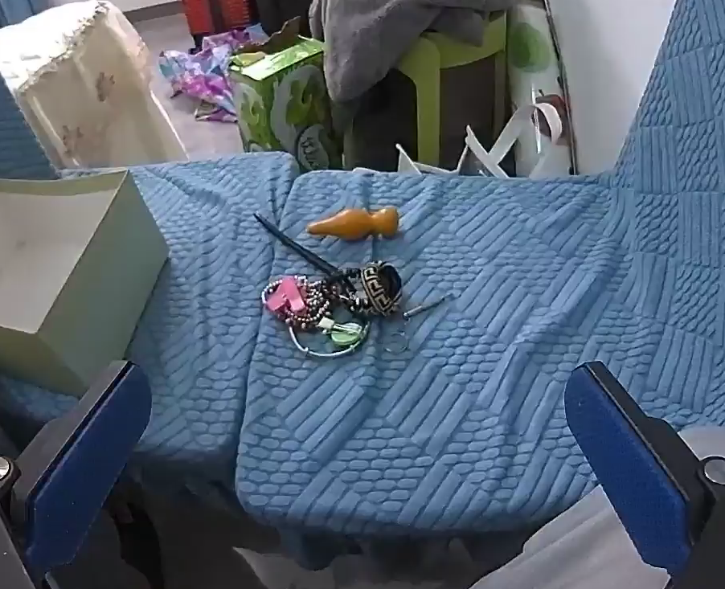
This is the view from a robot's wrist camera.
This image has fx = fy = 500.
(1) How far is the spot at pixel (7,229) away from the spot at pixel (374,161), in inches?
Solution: 29.7 inches
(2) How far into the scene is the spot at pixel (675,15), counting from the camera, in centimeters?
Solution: 33.1 centimeters
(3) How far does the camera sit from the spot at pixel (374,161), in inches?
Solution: 40.7 inches
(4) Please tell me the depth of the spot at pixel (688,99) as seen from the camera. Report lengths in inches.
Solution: 13.6 inches
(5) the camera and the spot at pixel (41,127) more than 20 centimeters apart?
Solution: yes
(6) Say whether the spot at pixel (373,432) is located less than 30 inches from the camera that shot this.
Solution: yes
